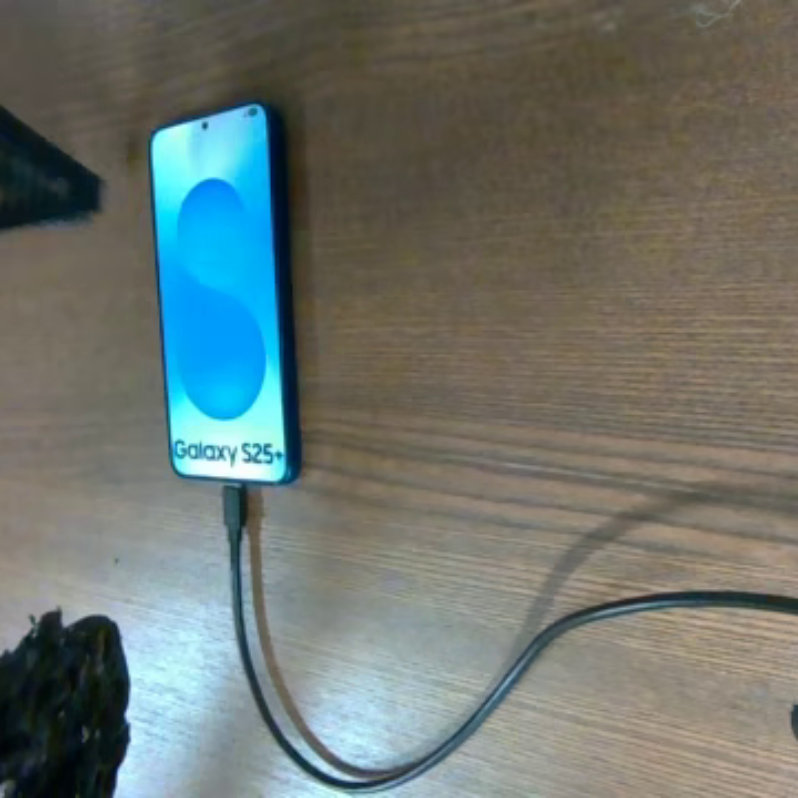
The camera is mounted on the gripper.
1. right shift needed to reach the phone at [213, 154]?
no
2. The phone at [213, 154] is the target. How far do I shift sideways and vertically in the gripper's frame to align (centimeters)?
The gripper should go 11.3 centimeters left and 3.9 centimeters up.
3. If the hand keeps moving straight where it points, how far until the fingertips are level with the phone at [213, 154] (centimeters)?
The phone at [213, 154] is 24.6 centimeters ahead.
